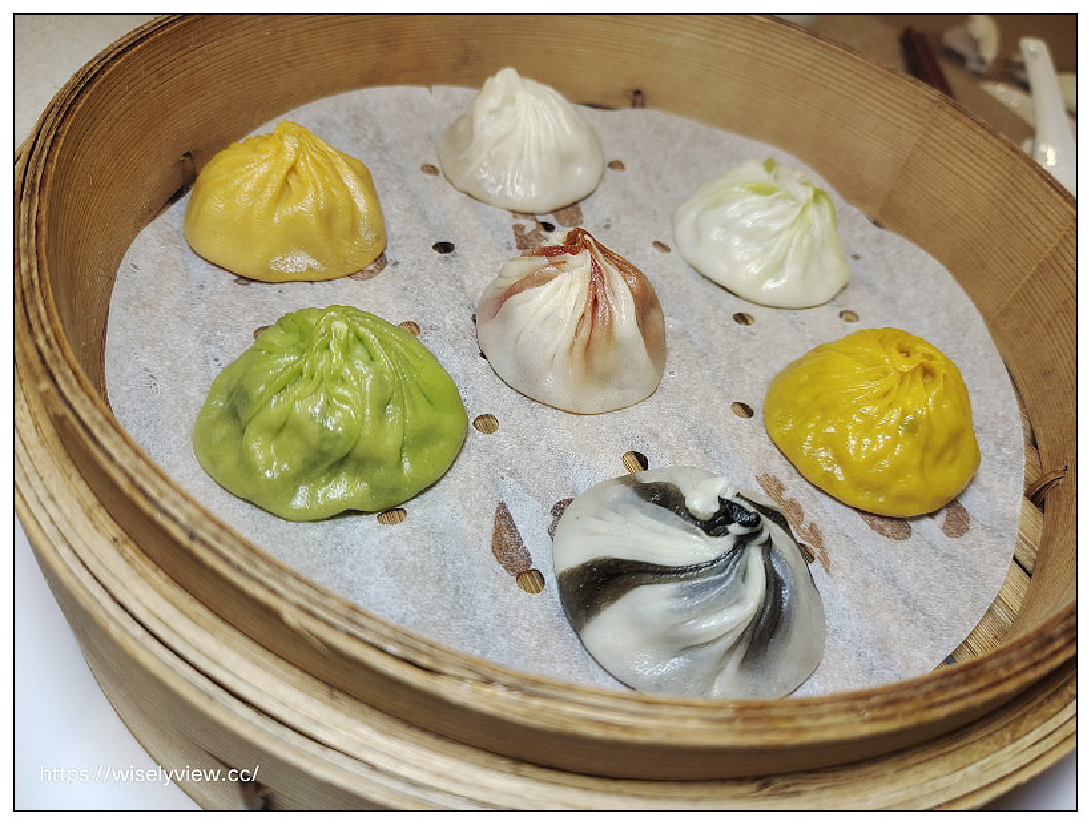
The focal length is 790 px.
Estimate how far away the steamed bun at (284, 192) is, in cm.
19.6
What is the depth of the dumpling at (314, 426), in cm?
15.4
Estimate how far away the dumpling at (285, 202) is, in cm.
19.6
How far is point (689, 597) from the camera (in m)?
0.129
